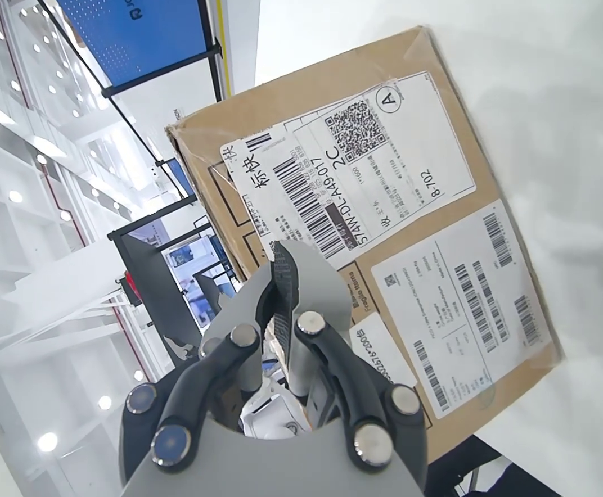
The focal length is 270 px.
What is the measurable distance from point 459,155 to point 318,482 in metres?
0.169

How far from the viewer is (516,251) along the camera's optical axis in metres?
0.165

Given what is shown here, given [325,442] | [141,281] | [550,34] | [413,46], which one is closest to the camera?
[325,442]

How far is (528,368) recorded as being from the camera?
0.551 ft

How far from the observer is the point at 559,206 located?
139 millimetres

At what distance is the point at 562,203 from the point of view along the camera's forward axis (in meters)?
0.137

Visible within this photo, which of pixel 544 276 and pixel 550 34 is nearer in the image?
pixel 550 34

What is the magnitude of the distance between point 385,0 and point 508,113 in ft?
0.361

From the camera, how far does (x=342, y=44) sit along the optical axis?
0.740ft

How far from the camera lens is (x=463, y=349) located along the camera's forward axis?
0.160m

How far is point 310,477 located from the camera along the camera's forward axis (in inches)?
2.22

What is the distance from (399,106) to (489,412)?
0.622 ft

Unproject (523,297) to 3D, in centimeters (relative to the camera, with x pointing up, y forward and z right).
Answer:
(-3.1, 16.6, 13.5)

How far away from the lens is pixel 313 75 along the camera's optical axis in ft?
0.478

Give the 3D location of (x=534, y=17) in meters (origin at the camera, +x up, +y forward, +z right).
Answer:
(0.100, 0.110, 0.102)

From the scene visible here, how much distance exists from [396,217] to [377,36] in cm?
13.9

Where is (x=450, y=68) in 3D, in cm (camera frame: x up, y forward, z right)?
(10.3, 15.5, 8.6)

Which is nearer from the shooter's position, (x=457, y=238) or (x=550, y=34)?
(x=550, y=34)

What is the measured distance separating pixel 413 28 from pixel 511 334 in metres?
0.190

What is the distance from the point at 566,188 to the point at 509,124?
0.138ft

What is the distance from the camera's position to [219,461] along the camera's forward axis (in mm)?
57

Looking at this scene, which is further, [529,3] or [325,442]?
[529,3]

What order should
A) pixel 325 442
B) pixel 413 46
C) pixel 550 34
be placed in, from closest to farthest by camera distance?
pixel 325 442 → pixel 550 34 → pixel 413 46
